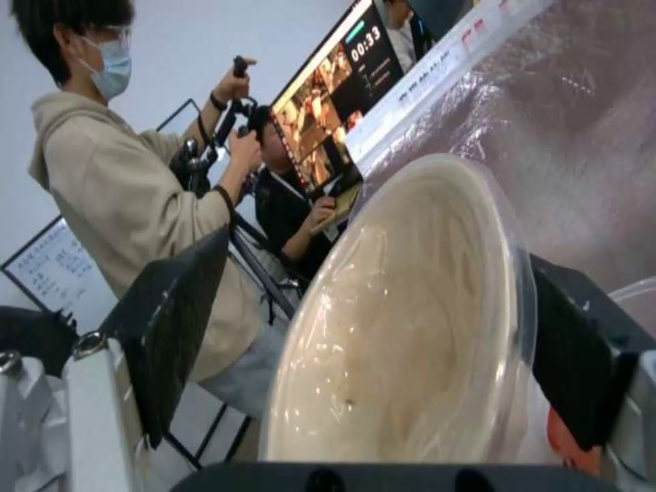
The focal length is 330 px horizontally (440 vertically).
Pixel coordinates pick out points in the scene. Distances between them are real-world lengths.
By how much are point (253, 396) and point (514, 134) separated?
0.974 meters

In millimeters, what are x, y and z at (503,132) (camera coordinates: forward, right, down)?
(305, 161, -79)

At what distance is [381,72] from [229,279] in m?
0.744

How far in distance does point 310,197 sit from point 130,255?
0.992 metres

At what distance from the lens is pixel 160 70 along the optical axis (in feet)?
8.434

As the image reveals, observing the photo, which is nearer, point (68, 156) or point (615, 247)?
point (615, 247)

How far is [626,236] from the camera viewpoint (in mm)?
300

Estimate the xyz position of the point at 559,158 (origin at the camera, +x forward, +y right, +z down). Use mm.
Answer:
(299, 209, -61)

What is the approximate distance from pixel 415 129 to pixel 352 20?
3.184ft

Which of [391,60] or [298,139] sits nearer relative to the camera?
[391,60]

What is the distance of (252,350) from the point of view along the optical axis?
1044 mm

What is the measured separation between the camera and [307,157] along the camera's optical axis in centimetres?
163.2

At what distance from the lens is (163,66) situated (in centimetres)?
258.2

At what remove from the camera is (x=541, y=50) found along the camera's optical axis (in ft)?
0.872

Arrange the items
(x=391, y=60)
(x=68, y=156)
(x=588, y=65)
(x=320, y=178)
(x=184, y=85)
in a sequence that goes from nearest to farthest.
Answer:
1. (x=588, y=65)
2. (x=68, y=156)
3. (x=391, y=60)
4. (x=320, y=178)
5. (x=184, y=85)

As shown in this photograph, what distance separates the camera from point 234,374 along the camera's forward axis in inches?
40.51

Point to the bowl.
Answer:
(410, 328)

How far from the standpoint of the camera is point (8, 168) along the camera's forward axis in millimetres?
1972
